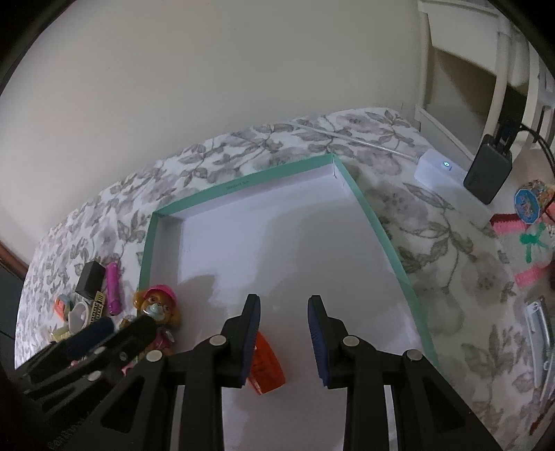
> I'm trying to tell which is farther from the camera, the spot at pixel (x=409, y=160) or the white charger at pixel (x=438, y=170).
spot at pixel (x=409, y=160)
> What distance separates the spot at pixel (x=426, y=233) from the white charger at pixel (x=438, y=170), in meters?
0.082
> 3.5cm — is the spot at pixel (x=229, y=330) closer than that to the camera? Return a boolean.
False
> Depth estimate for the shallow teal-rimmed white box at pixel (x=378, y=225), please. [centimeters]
16.4
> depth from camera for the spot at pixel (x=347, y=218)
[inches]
8.0
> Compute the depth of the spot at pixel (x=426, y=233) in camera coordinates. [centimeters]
18.0
